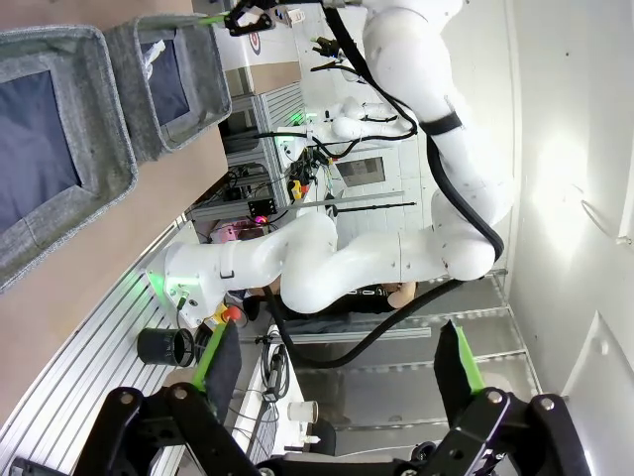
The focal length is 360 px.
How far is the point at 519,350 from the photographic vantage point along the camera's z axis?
309.6 centimetres

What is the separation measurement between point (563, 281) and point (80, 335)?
9.848 feet

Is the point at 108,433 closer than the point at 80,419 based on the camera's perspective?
Yes

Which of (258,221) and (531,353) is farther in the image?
(531,353)

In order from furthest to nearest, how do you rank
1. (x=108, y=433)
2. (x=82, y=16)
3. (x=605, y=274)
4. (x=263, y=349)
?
(x=605, y=274) > (x=263, y=349) > (x=82, y=16) > (x=108, y=433)

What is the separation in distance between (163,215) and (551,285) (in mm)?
3033

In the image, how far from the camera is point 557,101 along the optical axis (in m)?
2.098

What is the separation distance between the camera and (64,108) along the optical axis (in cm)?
35.3

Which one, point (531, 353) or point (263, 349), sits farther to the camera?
point (531, 353)

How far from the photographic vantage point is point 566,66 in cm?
184.0

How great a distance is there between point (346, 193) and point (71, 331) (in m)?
2.927

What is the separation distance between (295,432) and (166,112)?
115.8 cm

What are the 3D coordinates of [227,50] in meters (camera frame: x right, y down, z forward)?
(-0.421, -0.868, 1.433)

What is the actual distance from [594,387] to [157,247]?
2772mm

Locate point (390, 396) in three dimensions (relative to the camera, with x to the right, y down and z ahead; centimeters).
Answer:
(59.7, 130.5, 282.9)

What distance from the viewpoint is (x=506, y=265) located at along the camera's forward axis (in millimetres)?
3591

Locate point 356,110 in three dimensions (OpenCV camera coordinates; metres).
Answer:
(0.194, -0.716, 1.868)

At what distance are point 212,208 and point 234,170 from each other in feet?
1.114

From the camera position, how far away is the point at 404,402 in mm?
2772

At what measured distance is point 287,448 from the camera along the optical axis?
3.667 ft

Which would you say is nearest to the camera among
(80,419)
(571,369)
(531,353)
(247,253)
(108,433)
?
(108,433)

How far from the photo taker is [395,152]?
3126 millimetres

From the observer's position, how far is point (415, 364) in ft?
9.923
